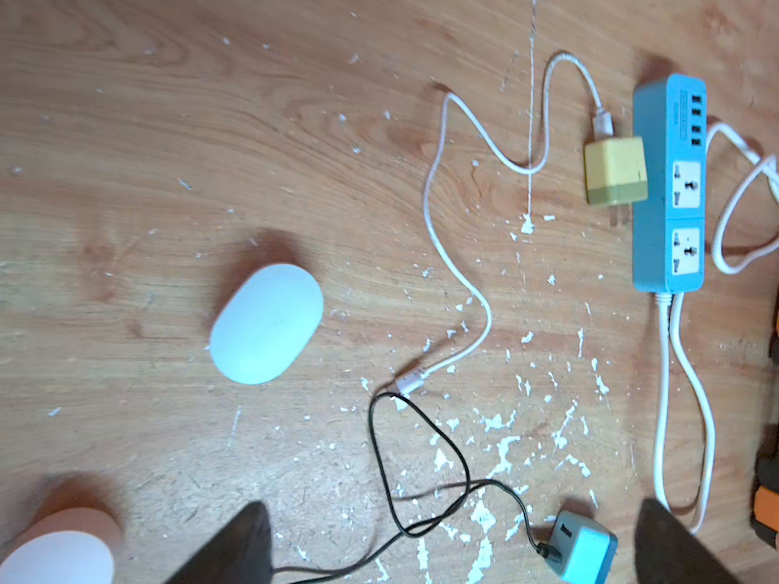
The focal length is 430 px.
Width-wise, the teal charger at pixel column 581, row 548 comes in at 5 centimeters.
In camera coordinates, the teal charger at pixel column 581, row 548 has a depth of 32 centimeters.
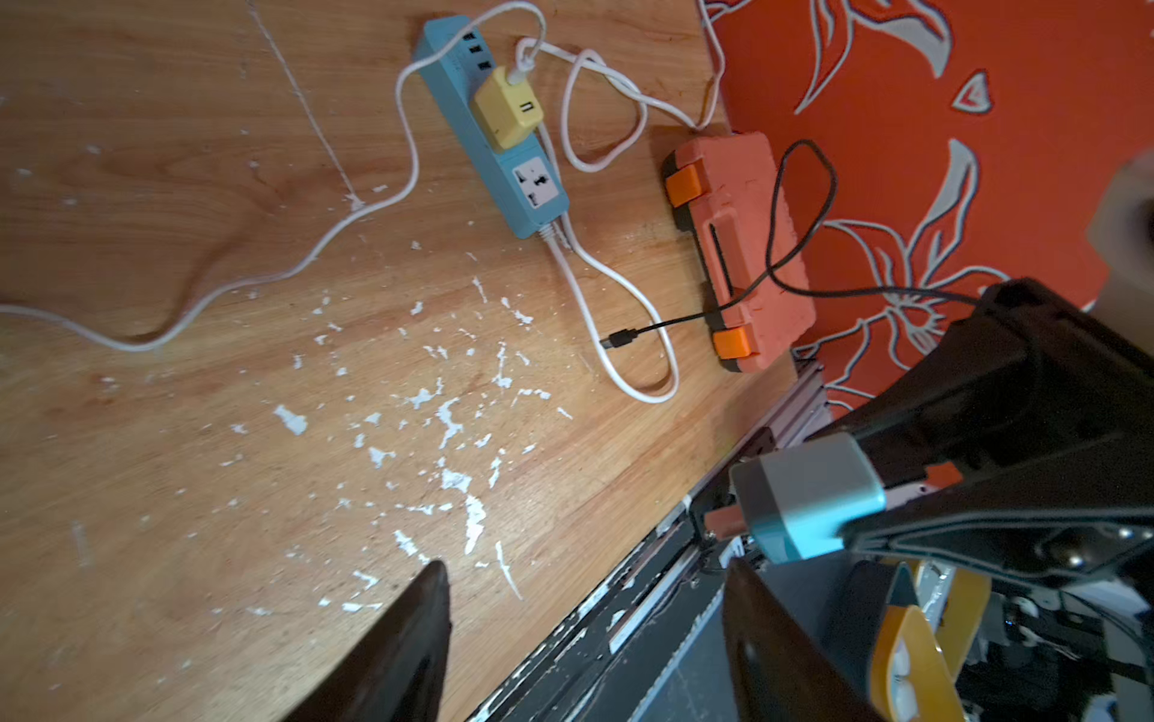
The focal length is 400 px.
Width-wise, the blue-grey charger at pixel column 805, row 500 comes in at 5 centimeters.
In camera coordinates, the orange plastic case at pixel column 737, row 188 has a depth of 50 centimeters.
